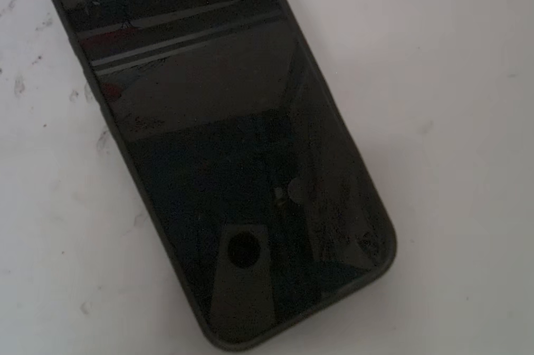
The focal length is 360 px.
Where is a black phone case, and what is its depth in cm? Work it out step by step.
Position in the image: (219, 133)
Opposite edges: (122, 154), (316, 64)
Size in the image = sqrt((316 - 122)**2 + (154 - 64)**2) = 214 px
Physical size ~ 7.5 cm
Distance = focal length * physical size / size in the image = 360 * 7.5 / 214 = 12.6 cm
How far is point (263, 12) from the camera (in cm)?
12.8
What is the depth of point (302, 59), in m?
0.127
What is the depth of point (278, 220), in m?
0.123
